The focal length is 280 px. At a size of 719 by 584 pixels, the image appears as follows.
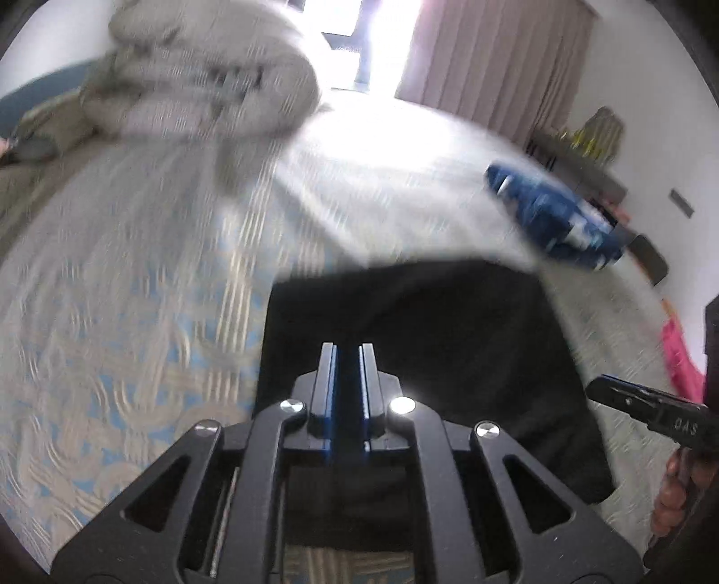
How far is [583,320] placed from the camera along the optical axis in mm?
245

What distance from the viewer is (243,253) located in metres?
0.25

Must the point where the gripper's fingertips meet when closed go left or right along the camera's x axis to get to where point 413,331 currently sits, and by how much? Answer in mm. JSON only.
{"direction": "right", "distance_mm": 48}

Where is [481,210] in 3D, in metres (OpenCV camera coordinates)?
(0.204, -0.115, 0.382)

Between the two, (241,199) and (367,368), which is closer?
(367,368)

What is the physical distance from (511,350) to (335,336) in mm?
146

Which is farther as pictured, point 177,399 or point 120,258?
point 120,258

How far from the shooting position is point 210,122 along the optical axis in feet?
1.39

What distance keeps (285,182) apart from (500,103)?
2.19 meters

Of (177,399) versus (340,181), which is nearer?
(177,399)

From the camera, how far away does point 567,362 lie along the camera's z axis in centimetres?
19.1

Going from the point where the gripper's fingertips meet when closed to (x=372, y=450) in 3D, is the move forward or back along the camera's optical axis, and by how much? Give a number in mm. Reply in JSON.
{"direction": "back", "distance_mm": 70}

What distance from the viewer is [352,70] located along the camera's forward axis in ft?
5.41

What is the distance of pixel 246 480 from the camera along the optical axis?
0.04 m

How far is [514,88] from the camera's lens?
1.46 metres

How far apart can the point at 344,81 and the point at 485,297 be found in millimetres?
2171

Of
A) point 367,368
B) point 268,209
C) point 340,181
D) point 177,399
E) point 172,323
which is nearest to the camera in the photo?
point 367,368

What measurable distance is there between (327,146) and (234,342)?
40.9 cm

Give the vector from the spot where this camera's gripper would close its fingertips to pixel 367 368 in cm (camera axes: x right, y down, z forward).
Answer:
(0.7, -0.5, -3.7)

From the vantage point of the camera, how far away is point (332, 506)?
4.40 inches

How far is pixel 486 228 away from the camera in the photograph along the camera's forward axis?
344 millimetres

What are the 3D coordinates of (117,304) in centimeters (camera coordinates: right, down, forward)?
(-20.3, 1.7, 17.9)

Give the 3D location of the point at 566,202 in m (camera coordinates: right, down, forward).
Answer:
(0.382, -0.144, 0.358)

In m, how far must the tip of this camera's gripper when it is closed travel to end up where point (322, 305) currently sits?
0.08

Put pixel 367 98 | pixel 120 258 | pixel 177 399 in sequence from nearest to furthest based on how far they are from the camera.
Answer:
pixel 177 399 → pixel 120 258 → pixel 367 98

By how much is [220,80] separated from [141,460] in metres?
0.60

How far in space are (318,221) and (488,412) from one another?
24.2 centimetres
